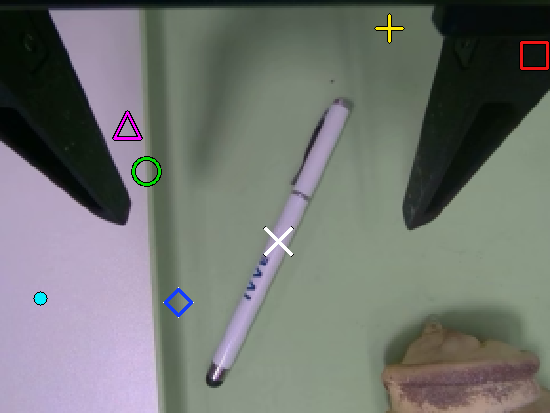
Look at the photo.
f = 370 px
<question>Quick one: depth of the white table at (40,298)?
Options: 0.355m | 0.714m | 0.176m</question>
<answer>0.176m</answer>
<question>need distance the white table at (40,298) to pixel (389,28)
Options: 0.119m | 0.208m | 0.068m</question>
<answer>0.208m</answer>
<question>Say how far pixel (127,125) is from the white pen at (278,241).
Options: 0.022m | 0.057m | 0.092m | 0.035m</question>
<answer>0.092m</answer>
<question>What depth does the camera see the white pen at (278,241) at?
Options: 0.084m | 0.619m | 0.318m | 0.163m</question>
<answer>0.163m</answer>
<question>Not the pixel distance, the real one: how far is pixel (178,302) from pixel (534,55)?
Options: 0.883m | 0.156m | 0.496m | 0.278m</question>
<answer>0.156m</answer>
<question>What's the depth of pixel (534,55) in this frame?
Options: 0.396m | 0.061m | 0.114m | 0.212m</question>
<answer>0.061m</answer>
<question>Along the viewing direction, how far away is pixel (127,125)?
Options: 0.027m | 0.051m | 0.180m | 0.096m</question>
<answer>0.180m</answer>
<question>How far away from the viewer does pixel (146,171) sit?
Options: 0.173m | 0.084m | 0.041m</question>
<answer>0.173m</answer>
